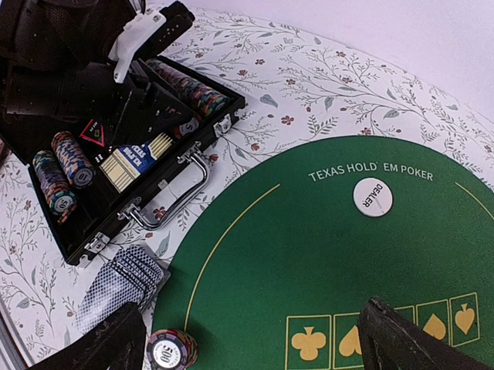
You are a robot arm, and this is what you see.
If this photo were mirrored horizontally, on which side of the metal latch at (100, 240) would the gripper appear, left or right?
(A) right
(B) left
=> B
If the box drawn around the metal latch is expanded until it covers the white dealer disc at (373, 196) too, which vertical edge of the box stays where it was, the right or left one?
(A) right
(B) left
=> B
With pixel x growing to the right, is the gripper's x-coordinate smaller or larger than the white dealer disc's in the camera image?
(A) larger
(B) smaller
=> B
